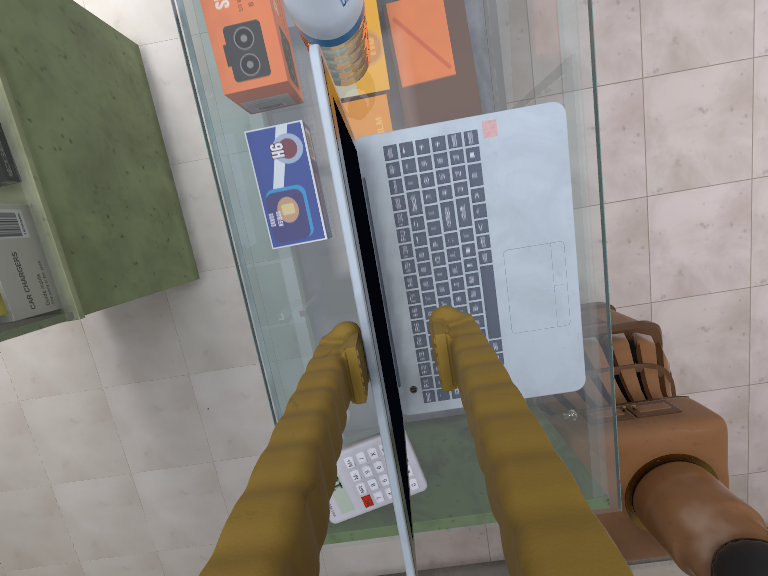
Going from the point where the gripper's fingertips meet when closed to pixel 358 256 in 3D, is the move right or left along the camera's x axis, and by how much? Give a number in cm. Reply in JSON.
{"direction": "left", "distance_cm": 2.4}

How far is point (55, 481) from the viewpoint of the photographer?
5.525ft

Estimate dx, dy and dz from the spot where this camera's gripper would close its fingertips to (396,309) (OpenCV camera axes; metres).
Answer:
(0.006, -0.011, 0.228)

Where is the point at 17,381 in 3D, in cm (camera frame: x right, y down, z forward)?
(-158.2, 40.4, 159.5)

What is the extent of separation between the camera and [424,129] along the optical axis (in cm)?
41.9

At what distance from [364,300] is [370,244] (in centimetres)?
15.6

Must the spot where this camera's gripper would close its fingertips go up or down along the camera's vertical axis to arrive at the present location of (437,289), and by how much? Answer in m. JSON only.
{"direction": "up", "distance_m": 0.035}

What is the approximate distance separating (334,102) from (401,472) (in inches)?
9.98

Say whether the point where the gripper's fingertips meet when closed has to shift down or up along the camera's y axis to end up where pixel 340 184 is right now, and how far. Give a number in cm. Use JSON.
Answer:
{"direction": "up", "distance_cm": 9.3}

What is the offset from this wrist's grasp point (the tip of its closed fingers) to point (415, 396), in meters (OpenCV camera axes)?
(0.031, 0.104, 0.249)

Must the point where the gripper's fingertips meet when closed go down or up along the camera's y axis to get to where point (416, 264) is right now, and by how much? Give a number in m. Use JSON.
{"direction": "up", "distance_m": 0.066}

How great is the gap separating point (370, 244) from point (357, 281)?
0.510 feet

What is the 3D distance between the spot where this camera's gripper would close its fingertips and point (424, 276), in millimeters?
229

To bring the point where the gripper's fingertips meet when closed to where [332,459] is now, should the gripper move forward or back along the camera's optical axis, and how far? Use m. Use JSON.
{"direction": "back", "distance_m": 0.097}

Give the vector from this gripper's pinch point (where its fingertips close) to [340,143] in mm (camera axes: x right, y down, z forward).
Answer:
(-35, -122, -14)

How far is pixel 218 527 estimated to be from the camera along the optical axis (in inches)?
67.50

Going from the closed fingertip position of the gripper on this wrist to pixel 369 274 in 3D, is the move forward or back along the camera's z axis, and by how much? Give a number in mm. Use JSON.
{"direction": "forward", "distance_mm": 46}

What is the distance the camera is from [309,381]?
0.17 m

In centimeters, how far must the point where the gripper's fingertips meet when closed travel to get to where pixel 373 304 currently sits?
4.7

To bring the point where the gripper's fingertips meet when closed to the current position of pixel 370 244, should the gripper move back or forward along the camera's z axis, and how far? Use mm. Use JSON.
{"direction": "forward", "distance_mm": 128}
